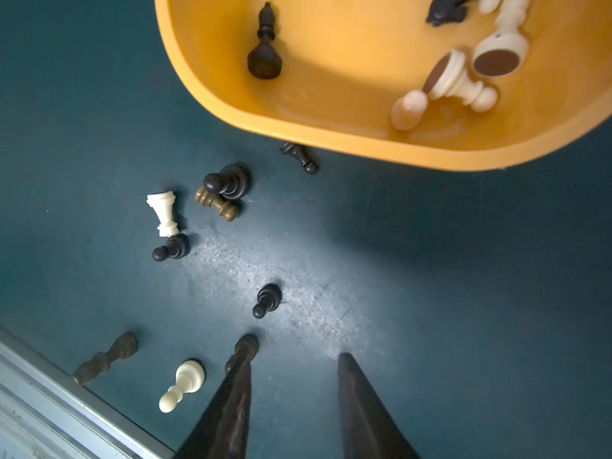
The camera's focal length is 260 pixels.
With the white pawn at (191, 373) and the shallow yellow plastic tub at (362, 51) compared, the object at the greater distance from the fingertips is the shallow yellow plastic tub.
direction to move the shallow yellow plastic tub at (362, 51) to reach the black pawn at (270, 293), left or right: left
